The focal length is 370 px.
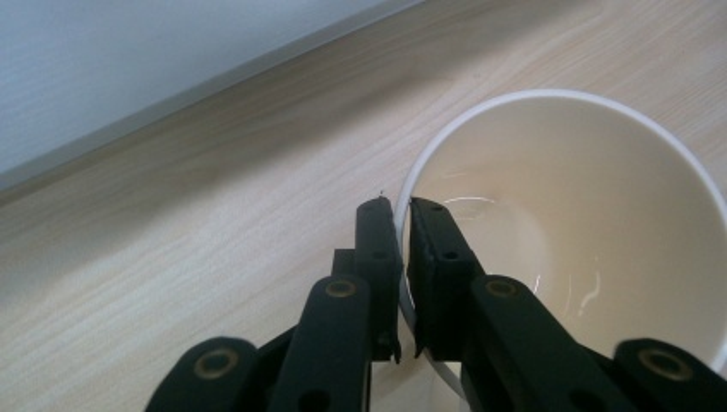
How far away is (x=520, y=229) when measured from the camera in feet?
0.600

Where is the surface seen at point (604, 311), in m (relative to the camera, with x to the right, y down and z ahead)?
(0.102, 0.045, 0.157)

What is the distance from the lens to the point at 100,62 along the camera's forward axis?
0.556ft

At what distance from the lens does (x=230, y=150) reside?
0.181 metres

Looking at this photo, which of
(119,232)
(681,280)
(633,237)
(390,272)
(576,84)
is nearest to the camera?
(390,272)

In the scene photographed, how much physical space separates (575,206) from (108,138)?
0.698ft

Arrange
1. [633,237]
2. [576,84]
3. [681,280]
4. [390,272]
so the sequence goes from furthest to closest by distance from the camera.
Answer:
[576,84] → [633,237] → [681,280] → [390,272]

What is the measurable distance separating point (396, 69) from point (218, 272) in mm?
138

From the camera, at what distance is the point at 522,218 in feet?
0.599

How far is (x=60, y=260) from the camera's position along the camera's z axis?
6.31 inches

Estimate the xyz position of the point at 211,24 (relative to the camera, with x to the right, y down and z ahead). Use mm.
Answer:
(-74, -88, 180)

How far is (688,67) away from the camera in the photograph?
22.7 centimetres

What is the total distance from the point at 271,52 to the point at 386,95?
62 millimetres

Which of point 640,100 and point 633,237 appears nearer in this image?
point 633,237

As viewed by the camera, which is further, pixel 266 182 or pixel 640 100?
pixel 640 100

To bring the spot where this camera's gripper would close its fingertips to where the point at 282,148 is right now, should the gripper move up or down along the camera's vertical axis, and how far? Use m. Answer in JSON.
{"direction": "up", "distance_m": 0.036}

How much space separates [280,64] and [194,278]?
4.50 inches

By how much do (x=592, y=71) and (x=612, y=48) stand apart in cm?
2.4

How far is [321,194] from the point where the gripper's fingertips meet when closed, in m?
0.074

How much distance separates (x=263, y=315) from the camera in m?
0.164

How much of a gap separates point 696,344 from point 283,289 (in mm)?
146

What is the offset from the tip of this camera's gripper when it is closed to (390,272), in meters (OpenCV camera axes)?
(-0.004, 0.007, -0.033)

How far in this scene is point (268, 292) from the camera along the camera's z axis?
0.167 m

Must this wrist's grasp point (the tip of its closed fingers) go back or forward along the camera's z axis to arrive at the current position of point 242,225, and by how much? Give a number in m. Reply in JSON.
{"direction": "forward", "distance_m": 0.059}

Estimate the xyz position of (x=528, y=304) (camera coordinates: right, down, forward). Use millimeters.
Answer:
(30, 18, 67)

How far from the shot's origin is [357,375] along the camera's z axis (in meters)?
0.052

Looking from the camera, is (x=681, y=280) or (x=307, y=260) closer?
(x=681, y=280)
